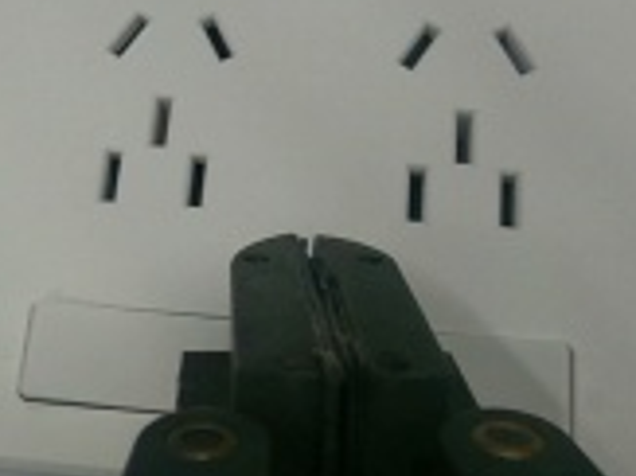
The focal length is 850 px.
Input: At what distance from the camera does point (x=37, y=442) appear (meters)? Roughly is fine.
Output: approximately 0.11 m
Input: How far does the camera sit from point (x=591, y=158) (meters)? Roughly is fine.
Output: approximately 0.12 m
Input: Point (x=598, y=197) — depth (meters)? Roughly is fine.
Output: approximately 0.12 m
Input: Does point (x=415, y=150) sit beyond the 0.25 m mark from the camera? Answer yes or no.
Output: no
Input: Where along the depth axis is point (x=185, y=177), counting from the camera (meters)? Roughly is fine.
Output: approximately 0.12 m
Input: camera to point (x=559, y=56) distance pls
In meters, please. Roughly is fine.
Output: approximately 0.13 m
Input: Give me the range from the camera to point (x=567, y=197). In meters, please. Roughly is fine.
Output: approximately 0.12 m
